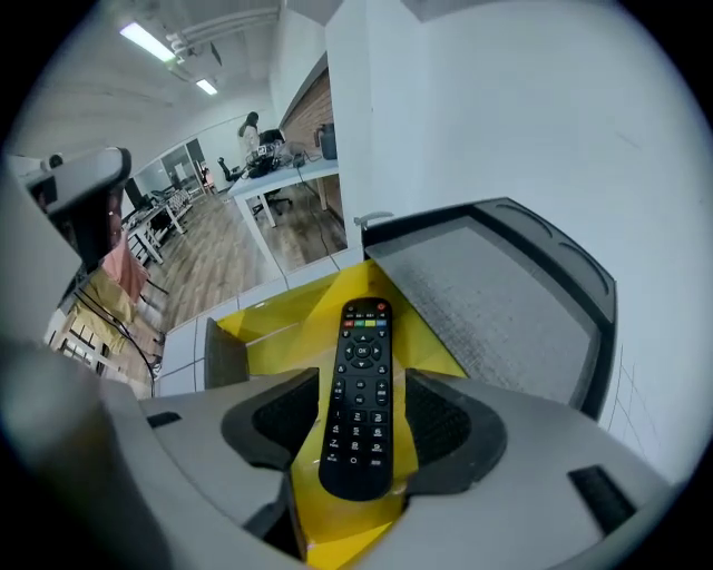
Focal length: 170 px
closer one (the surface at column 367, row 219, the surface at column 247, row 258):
The surface at column 367, row 219.
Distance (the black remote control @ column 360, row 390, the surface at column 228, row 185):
6.69 meters.
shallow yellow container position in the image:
column 267, row 328
